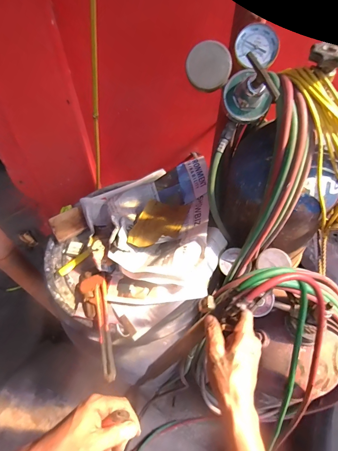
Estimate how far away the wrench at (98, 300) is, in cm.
51.6
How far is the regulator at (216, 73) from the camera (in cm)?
41.5
